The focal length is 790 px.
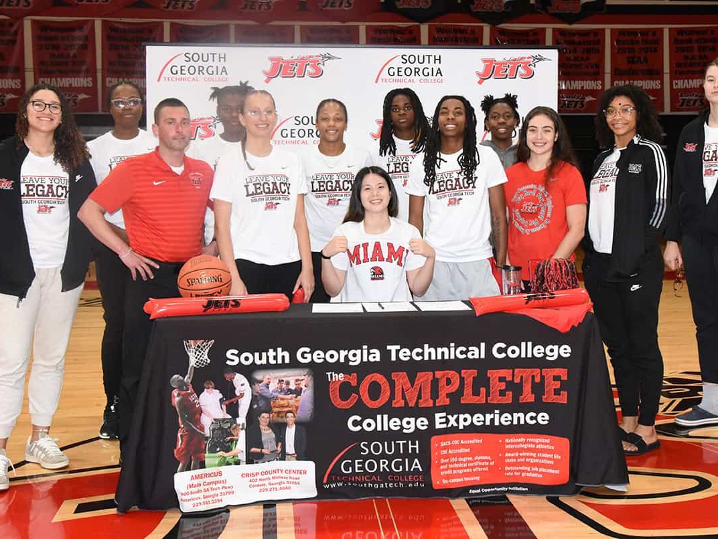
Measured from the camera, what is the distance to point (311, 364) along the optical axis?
3.14 metres

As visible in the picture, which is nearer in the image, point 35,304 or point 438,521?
point 438,521

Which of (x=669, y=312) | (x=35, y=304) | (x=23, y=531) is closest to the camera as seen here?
(x=23, y=531)

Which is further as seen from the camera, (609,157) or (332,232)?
(332,232)

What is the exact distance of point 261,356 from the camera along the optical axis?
3.12 metres

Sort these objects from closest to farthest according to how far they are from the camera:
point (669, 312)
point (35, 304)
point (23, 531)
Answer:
point (23, 531) → point (35, 304) → point (669, 312)

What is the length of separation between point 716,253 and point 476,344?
1636 mm

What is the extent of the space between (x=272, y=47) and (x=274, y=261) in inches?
99.2

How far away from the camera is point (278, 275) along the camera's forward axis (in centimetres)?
393

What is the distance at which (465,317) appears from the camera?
317cm

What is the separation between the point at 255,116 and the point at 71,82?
854cm

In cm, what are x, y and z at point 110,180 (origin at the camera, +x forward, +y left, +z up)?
(367, 115, 42)

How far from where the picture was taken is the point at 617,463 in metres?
3.18

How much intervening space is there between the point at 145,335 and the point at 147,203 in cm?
63

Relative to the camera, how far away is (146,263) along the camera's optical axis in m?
3.72

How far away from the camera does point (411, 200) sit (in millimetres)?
4144

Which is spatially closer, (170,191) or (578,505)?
(578,505)

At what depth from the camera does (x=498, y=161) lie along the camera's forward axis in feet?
13.4

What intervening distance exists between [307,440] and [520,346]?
0.94 metres

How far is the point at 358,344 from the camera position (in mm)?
3143

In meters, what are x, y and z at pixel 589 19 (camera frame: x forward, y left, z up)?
(11.89, -3.50, 3.80)

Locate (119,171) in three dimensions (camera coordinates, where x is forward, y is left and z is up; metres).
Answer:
(3.70, 1.12, 0.46)

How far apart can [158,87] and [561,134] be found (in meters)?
3.10
